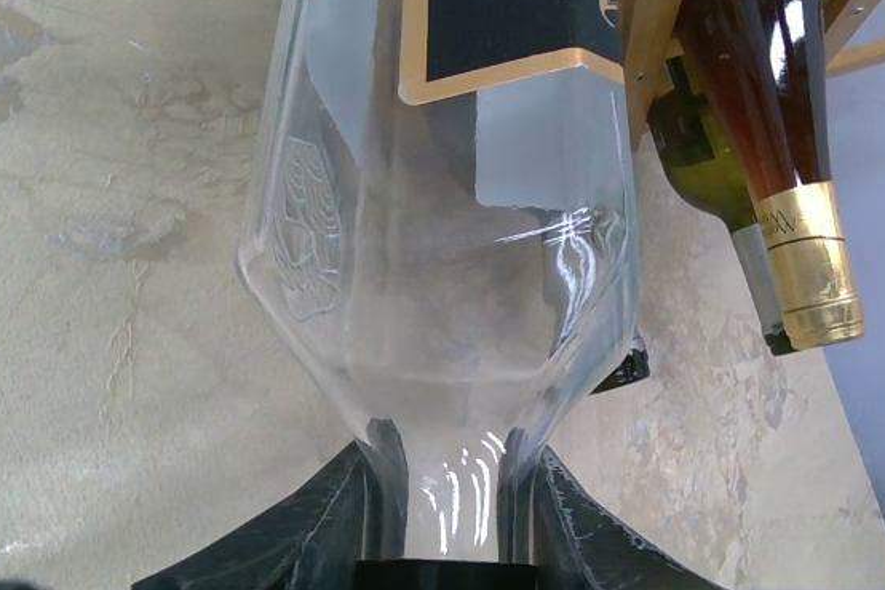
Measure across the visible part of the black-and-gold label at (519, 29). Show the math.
Real span ≈ 3.6 cm
Opposite edges: (403, 29), (617, 29)
Apparent span = 617 − 403 = 214 px
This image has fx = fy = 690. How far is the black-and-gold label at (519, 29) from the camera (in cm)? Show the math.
Depth = focal length × real span / apparent span = 690 × 3.6 / 214 = 11.6 cm
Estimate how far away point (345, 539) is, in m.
0.10
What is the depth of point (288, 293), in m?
0.11
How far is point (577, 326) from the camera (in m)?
0.11
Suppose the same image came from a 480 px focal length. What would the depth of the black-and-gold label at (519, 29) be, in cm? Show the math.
Depth = focal length × real span / apparent span = 480 × 3.6 / 214 = 8.1 cm
